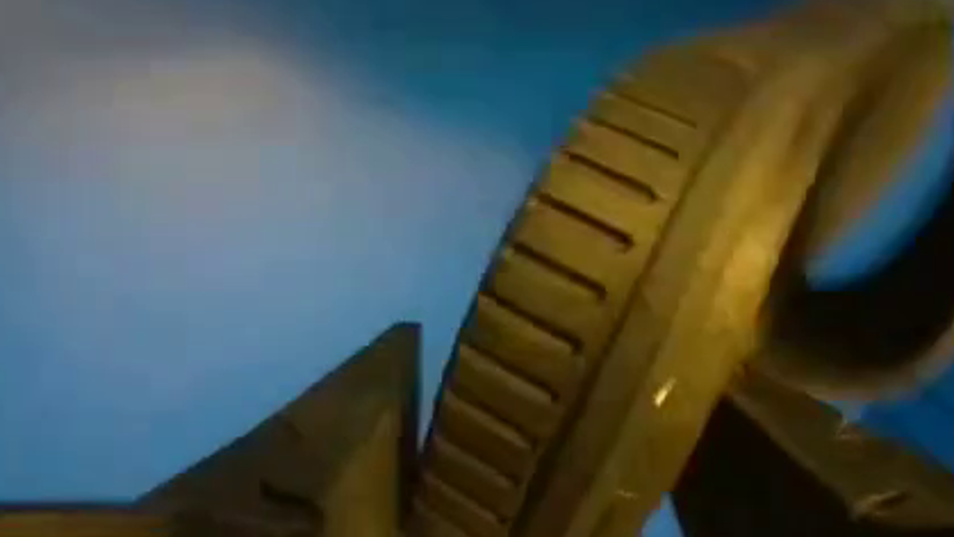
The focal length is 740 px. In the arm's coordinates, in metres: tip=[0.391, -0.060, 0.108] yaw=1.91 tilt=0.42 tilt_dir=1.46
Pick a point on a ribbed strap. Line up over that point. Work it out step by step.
Ribbed strap: at (627, 342)
Where the gripper would land: (363, 105)
Gap right in the image ≈ -0.006 m, ignoring height (the point only appears right of the landing spot because of the viewpoint)
Gap up in the image ≈ 0.025 m, ignoring height (the point only appears below the landing spot because of the viewpoint)
Image right, in the arm's axes = (cos(yaw), sin(yaw)) = (cos(1.91), sin(1.91)) = (-0.333, 0.943)
Image up, in the arm's axes = (-sin(yaw), cos(yaw)) = (-0.943, -0.333)
Move = gap right · image right + gap up · image up = -0.006 · (-0.333, 0.943) + 0.025 · (-0.943, -0.333) = (-0.022, -0.014) m
New position = tip + move = (0.391, -0.060) + (-0.022, -0.014) = (0.369, -0.074) m
Distance to move = √((-0.022)² + (-0.014)²) = 0.026 m
Lined up already (within 0.02 m)? 0.026 ≥ 0.02, so no
